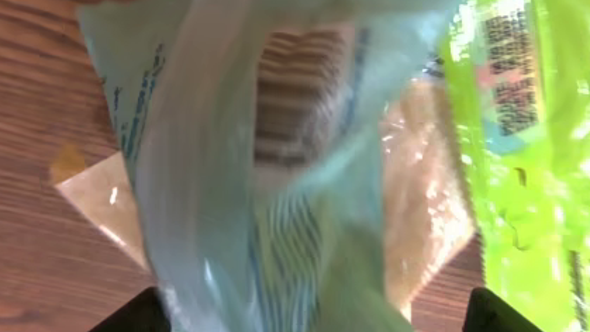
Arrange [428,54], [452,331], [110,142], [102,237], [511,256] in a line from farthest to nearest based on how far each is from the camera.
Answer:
1. [102,237]
2. [110,142]
3. [511,256]
4. [428,54]
5. [452,331]

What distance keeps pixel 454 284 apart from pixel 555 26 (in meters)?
0.136

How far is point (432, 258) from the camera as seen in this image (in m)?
0.130

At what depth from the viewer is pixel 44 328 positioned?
24.7 centimetres

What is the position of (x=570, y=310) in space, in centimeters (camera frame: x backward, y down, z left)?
(-14.0, 4.5, -8.6)

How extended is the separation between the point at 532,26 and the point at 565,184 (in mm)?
44

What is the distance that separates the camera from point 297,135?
94 mm

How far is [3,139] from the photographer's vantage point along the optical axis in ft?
0.624

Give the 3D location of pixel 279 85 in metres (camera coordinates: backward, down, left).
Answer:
(-0.095, -0.017, 0.003)

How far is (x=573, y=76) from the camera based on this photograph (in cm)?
10.6

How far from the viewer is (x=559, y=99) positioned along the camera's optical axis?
4.28 inches

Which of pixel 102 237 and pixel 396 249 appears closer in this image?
pixel 396 249

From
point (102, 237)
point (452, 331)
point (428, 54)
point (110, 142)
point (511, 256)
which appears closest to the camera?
point (452, 331)

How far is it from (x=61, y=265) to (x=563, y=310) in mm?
212

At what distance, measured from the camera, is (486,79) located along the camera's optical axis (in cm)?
11.0

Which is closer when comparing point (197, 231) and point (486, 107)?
point (197, 231)

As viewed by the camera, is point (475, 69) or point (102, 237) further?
point (102, 237)

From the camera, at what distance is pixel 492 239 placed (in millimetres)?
131

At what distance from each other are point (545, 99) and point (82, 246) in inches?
7.85

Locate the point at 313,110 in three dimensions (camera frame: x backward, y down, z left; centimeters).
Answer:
(-9.4, -1.2, -0.4)

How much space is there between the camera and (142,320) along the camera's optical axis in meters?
0.080

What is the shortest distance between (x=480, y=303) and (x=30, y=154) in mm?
182
